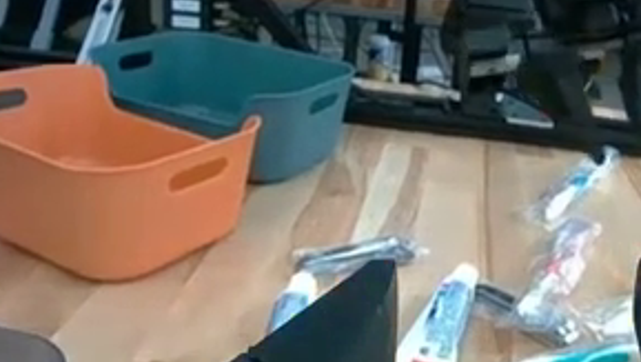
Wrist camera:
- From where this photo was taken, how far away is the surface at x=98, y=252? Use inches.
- about 17.5 in
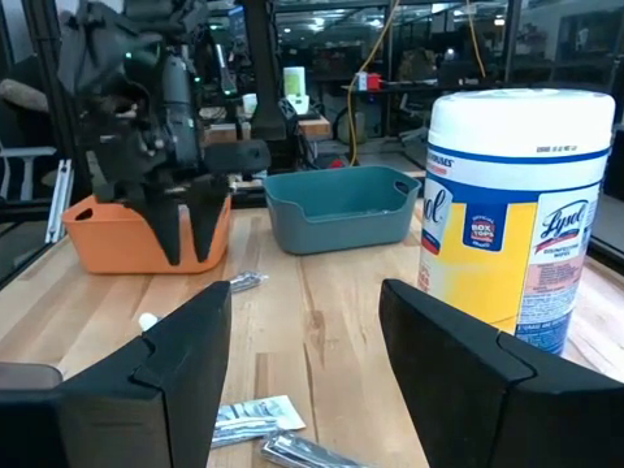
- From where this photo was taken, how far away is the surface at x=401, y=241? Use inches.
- about 23.8 in
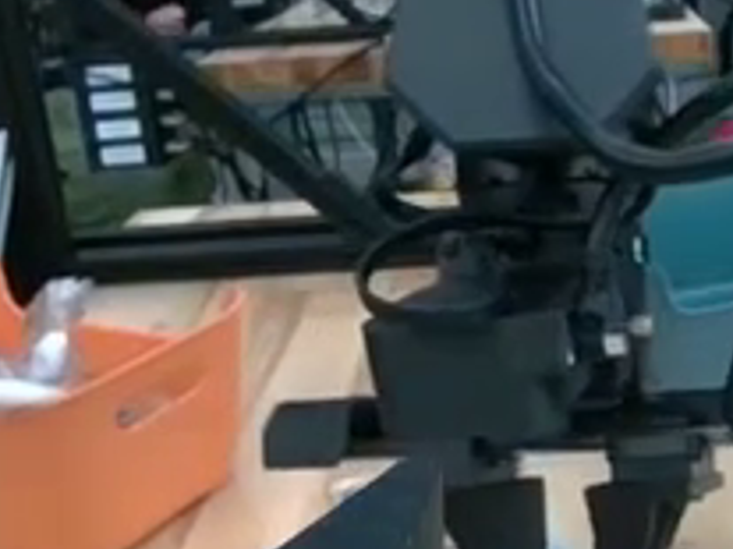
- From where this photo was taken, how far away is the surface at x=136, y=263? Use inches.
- about 31.7 in
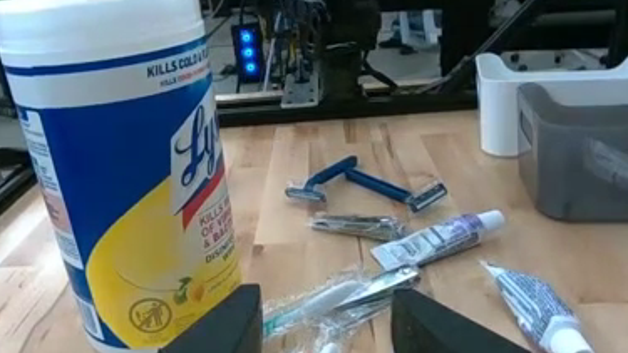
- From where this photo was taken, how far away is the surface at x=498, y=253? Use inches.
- about 12.7 in
